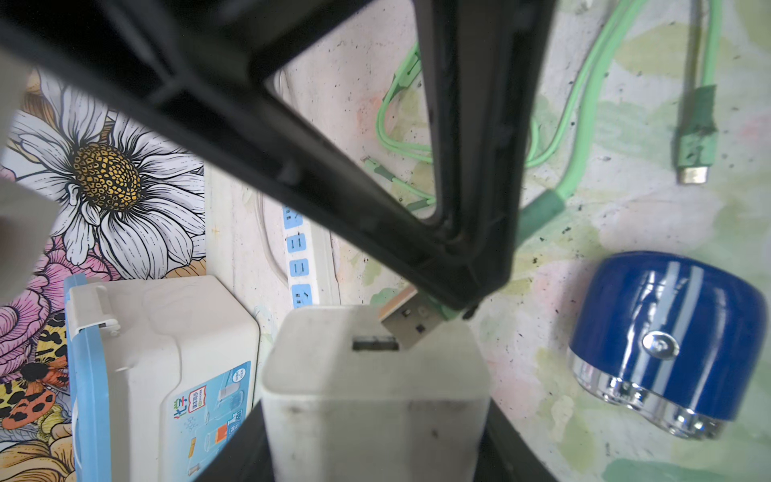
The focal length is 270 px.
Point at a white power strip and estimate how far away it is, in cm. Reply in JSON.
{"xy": [314, 288], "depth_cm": 27.0}
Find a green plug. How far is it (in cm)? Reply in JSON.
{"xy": [697, 151], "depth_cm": 12.1}
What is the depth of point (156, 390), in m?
0.293
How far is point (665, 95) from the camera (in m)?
0.132
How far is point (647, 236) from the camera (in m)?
0.137
